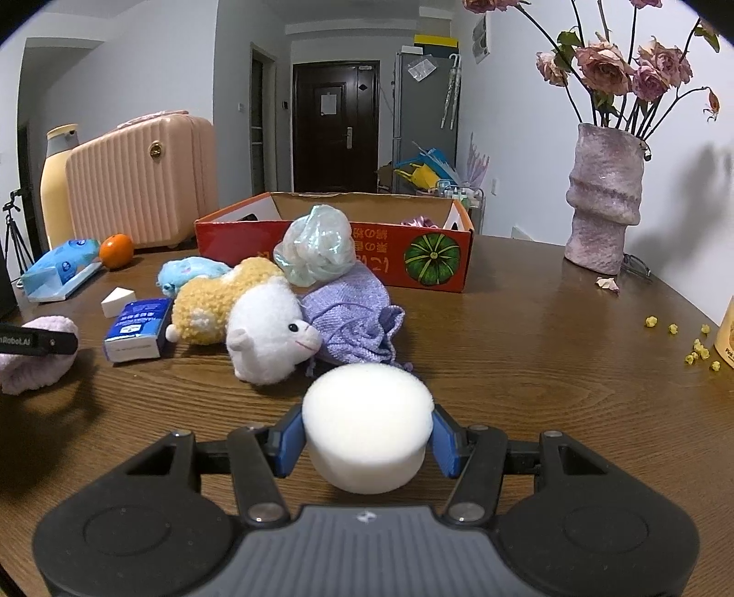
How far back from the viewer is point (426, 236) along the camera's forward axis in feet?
1.10

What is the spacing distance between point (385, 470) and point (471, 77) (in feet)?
8.93

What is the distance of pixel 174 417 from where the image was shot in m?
0.20

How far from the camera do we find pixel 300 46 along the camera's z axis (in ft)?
11.02

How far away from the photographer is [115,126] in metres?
2.04

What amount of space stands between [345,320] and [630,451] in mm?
219

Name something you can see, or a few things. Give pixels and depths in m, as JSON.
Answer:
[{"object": "yellow-and-white sheep plush", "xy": [249, 322], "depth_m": 0.208}, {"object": "lilac knit pouch", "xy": [353, 316], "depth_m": 0.231}, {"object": "open red cardboard box", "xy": [375, 256], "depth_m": 0.356}, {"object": "round white sponge", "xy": [367, 426], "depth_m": 0.115}]

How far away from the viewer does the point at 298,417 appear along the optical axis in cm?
12.2

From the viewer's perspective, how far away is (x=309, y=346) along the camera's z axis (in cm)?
21.9

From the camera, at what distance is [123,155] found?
1.338ft

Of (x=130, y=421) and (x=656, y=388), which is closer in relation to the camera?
(x=130, y=421)

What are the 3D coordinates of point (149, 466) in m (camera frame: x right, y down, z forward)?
(-0.056, 0.034, 0.069)

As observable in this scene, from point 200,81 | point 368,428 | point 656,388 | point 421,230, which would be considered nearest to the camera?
point 368,428

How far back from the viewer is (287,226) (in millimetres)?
351

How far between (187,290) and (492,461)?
25.7 cm

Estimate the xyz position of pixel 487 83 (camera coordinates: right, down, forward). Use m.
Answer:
(0.732, -1.524, 1.592)

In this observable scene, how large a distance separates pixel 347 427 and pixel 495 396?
14.6 cm

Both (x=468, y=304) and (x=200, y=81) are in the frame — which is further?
(x=200, y=81)
